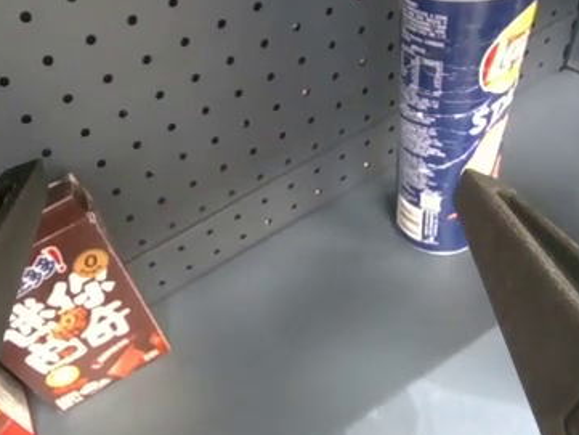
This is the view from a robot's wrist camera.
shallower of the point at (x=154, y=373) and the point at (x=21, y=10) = the point at (x=21, y=10)
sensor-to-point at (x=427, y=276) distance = 16 inches
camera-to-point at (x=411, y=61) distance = 12 inches
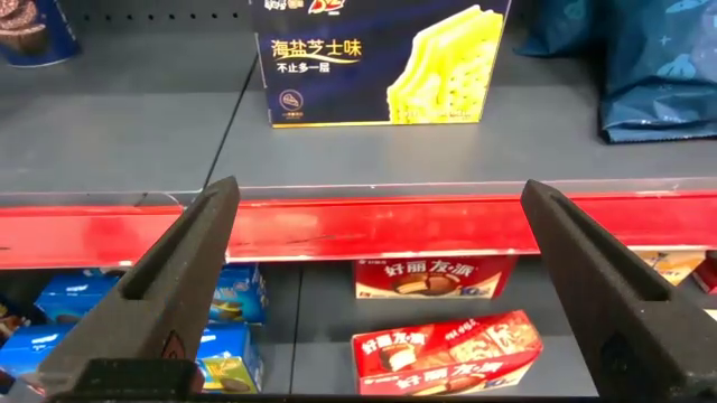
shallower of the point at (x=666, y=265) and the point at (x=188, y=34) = the point at (x=188, y=34)
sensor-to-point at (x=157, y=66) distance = 14 inches
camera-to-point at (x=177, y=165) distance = 10 inches
